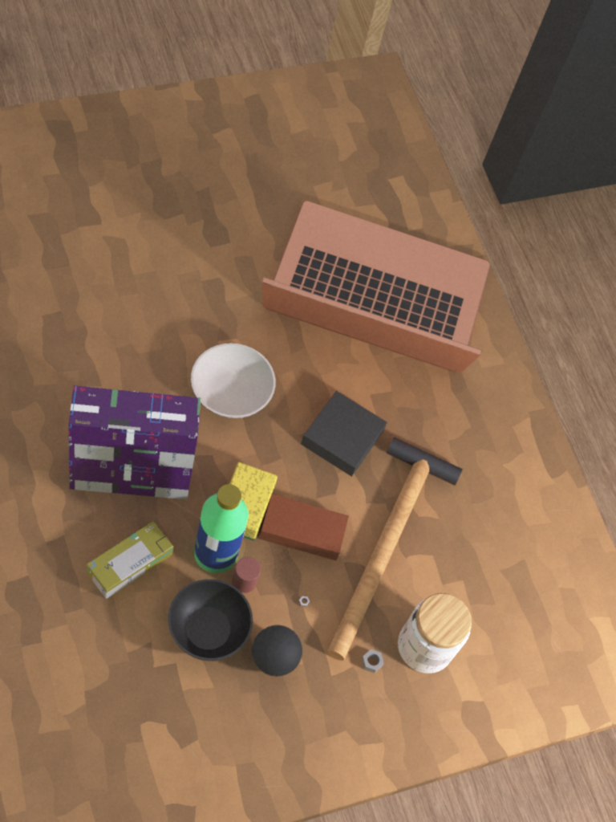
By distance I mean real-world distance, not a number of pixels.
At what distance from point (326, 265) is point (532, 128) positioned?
989 mm

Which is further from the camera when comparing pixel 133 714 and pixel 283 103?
pixel 283 103

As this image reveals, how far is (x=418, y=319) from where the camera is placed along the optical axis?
6.738ft

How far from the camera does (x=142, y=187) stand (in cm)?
210.9

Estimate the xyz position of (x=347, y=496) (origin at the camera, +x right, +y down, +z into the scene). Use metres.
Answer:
(0.057, 0.122, 1.907)

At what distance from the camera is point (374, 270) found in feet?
6.838

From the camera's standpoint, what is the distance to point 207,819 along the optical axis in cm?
166.6

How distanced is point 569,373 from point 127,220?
3.964 feet

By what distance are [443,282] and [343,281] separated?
0.160 metres

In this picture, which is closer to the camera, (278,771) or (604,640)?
(278,771)

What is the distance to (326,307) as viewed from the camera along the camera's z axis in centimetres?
186.3

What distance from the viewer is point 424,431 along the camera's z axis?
197.6 cm

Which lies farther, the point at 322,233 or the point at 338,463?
the point at 322,233

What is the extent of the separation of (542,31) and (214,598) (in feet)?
5.013

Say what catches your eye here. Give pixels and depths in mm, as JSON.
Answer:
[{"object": "block", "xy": [304, 527], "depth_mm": 1841}, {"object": "box", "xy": [131, 441], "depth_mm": 1714}]

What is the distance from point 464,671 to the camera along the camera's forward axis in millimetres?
1809

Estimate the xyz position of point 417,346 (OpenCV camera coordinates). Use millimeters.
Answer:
(158, -93, 1924)

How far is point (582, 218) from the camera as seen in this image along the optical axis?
3.113 metres
